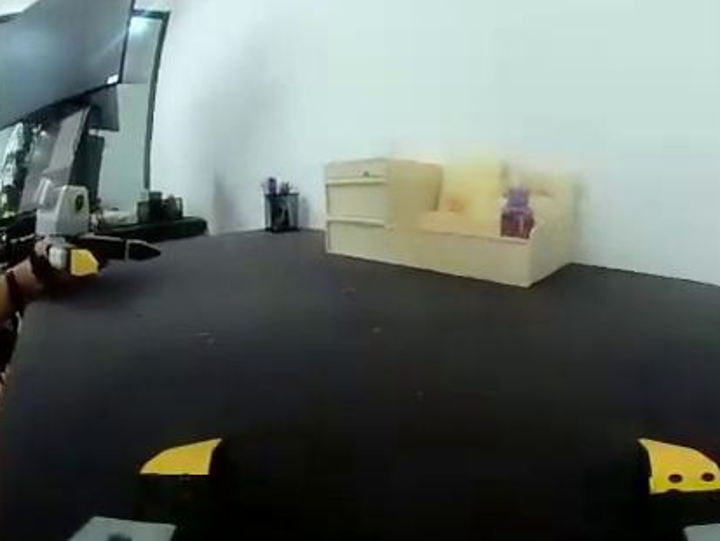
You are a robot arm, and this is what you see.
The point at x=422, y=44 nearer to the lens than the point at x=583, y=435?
No
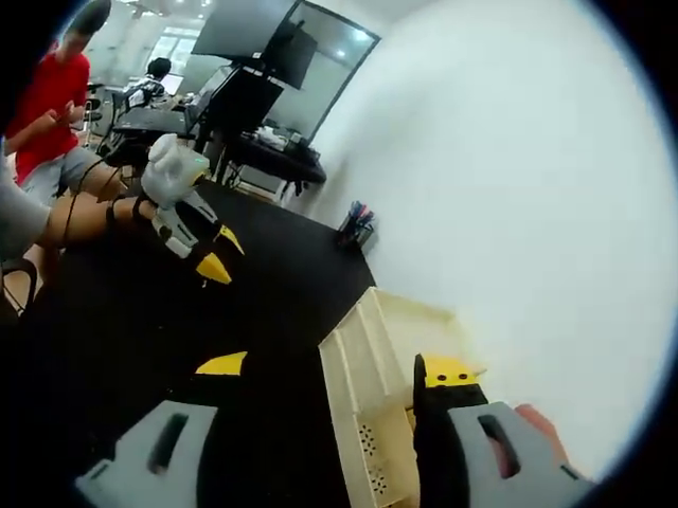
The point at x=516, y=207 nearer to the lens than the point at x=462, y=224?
Yes
